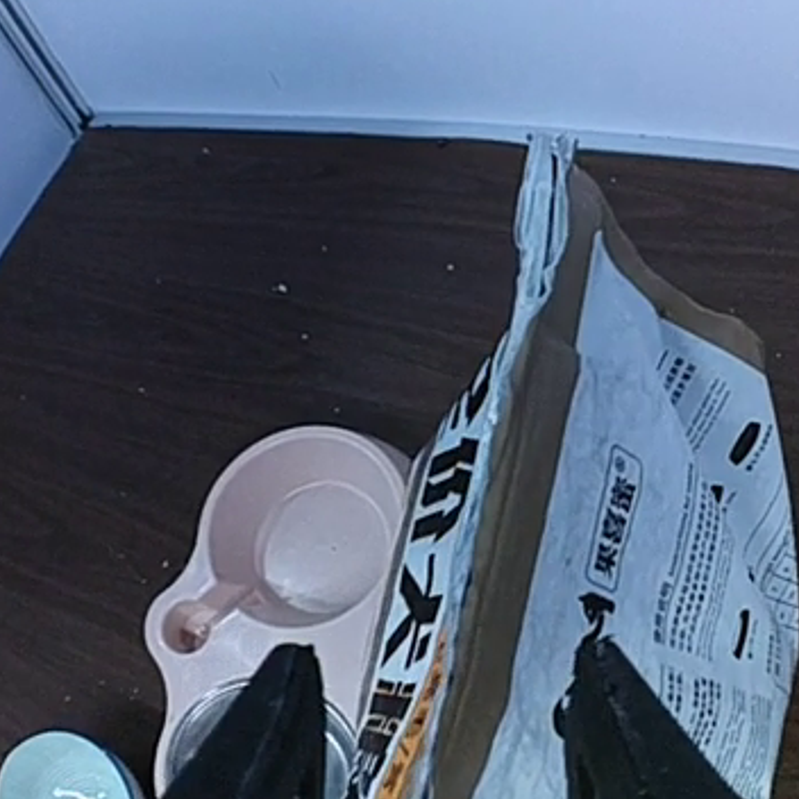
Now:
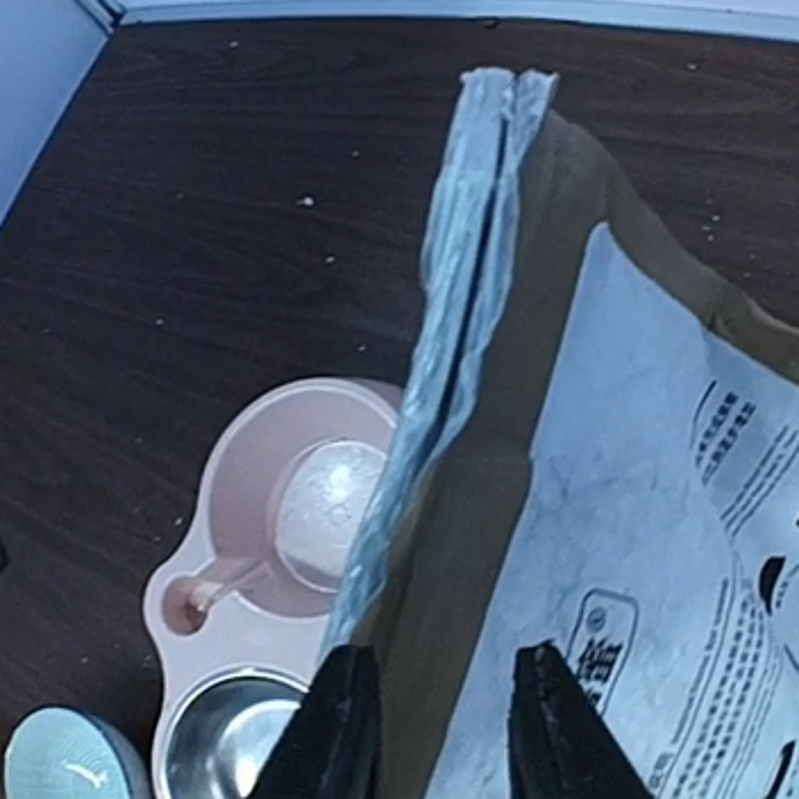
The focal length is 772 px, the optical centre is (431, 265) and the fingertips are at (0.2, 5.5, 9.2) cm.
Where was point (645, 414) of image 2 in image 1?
[632, 348]
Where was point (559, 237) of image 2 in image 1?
[581, 229]
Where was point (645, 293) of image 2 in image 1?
[623, 282]
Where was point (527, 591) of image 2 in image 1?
[582, 432]
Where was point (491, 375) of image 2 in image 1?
[557, 289]
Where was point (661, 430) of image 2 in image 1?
[642, 359]
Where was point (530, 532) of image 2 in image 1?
[581, 395]
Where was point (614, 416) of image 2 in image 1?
[616, 343]
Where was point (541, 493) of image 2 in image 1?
[585, 374]
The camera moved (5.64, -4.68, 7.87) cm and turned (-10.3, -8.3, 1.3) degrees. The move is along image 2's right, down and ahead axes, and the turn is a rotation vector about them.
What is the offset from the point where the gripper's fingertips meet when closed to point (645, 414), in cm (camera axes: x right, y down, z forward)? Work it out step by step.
Same point in image 1: (632, 348)
Lens distortion: small
Corrected for the turn = (632, 348) rotated by (10.3, 8.3, -1.3) degrees = (757, 203)
Shift in y = 203 - 414 = -211 px
Pixels from centre = 203 - 265 = -62 px
Depth = (focal length * move down - pixels from centre * move ahead) / shift = (772 * (-4.68) - (-62) * 7.87) / (-211) = (-3612.96 - (-487.94)) / (-211) = -3125.02 / (-211) = 14.8 cm
Right of the camera: about 4.3 cm
Down from the camera: about 3.0 cm
From the fingertips = (right, down, depth) - fingertips = (4.3, 3.0, 14.8) - (0.2, 5.5, 9.2) = (4.1, -2.5, 5.6) cm
Is that point where the fingertips would close? no
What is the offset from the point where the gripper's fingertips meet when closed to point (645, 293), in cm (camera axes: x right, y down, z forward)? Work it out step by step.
Same point in image 1: (623, 282)
Lens distortion: small
Corrected for the turn = (623, 282) rotated by (10.3, 8.3, -1.3) degrees = (750, 133)
Shift in y = 133 - 293 = -160 px
Pixels from centre = 133 - 265 = -132 px
Depth = (focal length * move down - pixels from centre * move ahead) / shift = (772 * (-4.68) - (-132) * 7.87) / (-160) = (-3612.96 - (-1038.84)) / (-160) = -2574.12 / (-160) = 16.1 cm
Right of the camera = (x - centre x) * depth / focal length = (645 - 431) * 16.1 / 772 = 4.5 cm
Down from the camera = (y - centre y) * depth / focal length = (293 - 265) * 16.1 / 772 = 0.6 cm
From the fingertips = (right, down, depth) - fingertips = (4.5, 0.6, 16.1) - (0.2, 5.5, 9.2) = (4.3, -4.9, 6.9) cm
Is that point where the fingertips would close? no
